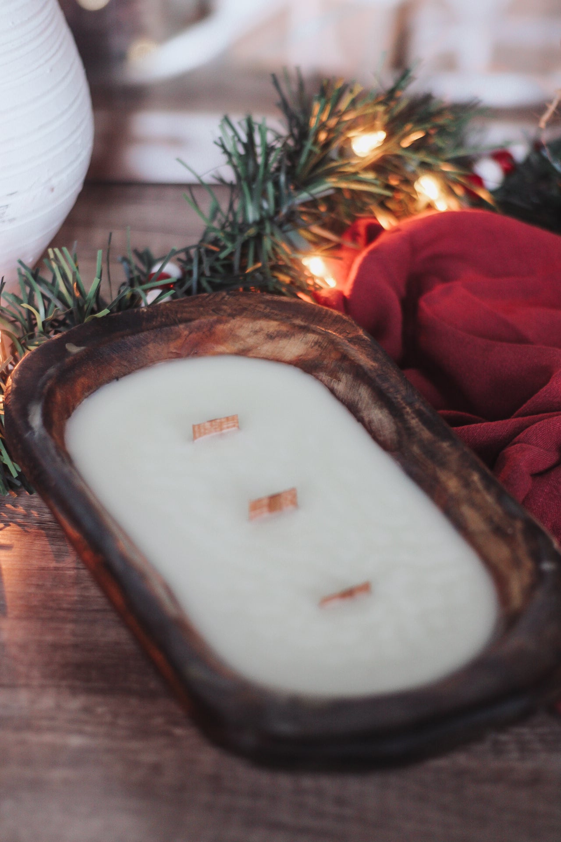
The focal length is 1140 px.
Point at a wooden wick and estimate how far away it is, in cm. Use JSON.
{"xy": [346, 594], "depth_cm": 31.5}
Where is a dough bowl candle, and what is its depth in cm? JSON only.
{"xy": [284, 545], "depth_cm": 33.3}
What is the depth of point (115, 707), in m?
0.341
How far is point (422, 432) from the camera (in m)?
0.358
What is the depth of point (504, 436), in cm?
41.1
